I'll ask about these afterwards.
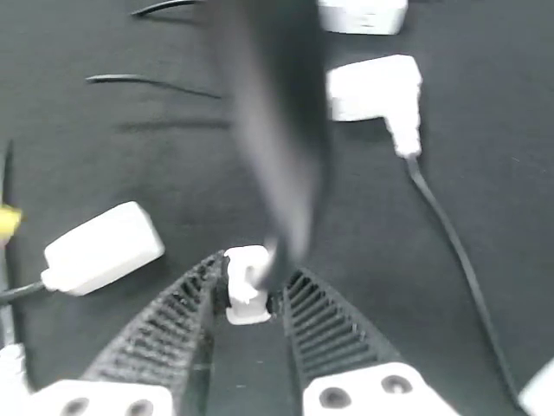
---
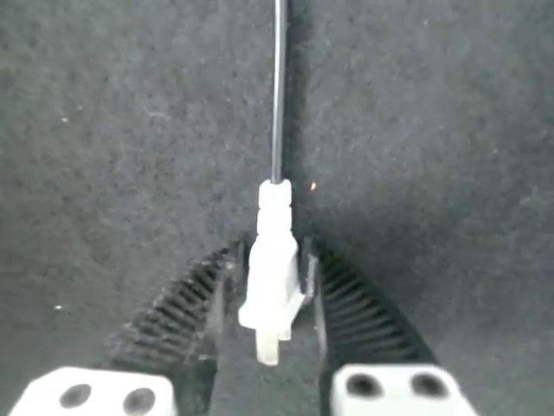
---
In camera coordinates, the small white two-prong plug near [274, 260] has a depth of 4.3 inches.
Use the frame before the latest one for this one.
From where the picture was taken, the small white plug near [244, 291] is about 4.6 inches away.
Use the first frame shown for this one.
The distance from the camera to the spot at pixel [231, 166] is 9.1 inches.
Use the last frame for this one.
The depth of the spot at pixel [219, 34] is 3.8 inches.
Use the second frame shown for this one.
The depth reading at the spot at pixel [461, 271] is 4.8 inches.
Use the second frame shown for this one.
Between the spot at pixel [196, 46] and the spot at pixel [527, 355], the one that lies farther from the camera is the spot at pixel [527, 355].
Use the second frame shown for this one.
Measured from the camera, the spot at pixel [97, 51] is 3.9 inches away.
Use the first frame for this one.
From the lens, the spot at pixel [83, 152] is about 9.4 inches away.
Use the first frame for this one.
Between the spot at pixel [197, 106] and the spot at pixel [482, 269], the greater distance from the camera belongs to the spot at pixel [197, 106].
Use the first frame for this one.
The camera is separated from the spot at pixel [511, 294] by 7.8 inches.
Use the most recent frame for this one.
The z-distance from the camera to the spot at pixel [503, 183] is 4.3 inches.
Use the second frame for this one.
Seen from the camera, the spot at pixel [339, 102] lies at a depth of 4.0 inches.
